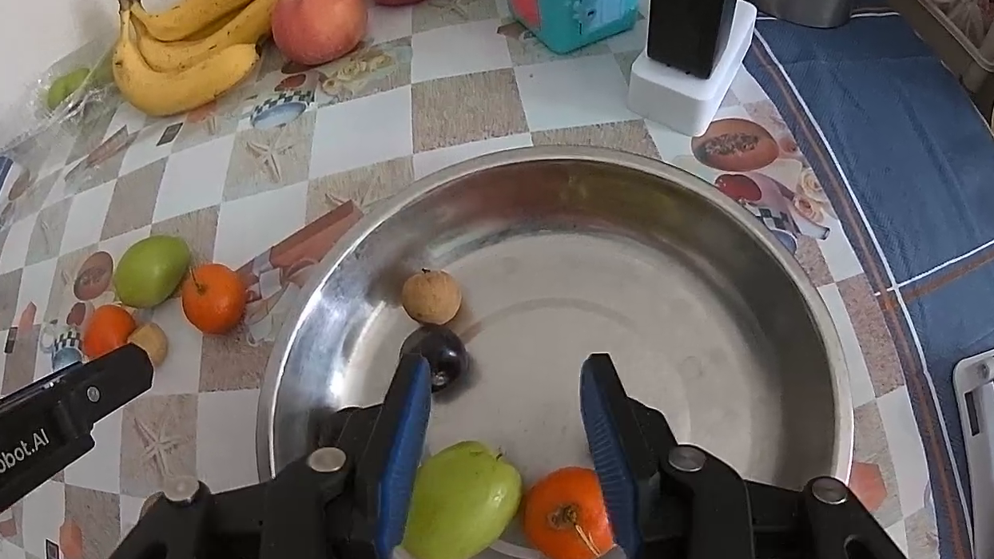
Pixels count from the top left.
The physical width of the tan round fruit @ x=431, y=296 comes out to 1 inch.
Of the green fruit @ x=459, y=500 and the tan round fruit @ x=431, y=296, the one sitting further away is the tan round fruit.
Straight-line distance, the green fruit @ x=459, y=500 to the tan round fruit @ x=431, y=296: 3 inches.
